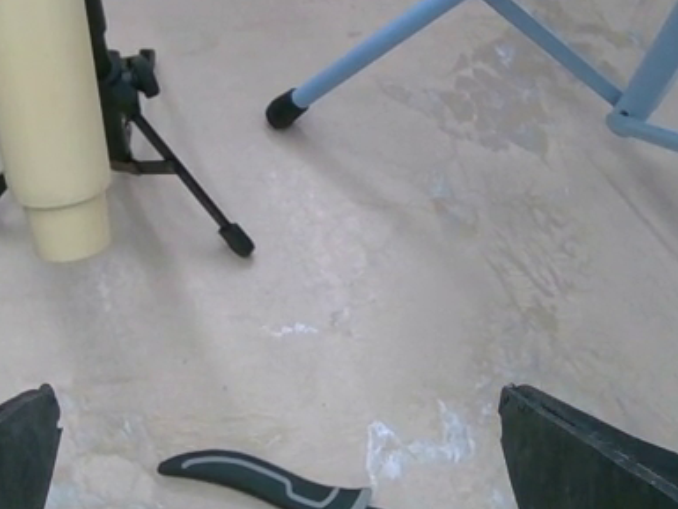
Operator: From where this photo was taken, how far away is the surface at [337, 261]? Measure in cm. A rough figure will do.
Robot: 45
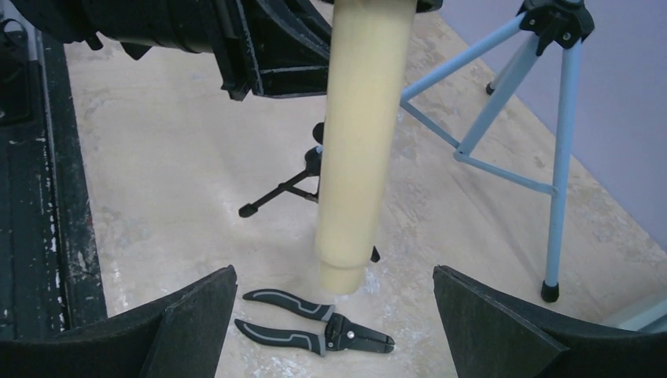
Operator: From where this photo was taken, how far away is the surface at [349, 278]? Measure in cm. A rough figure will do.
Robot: 18
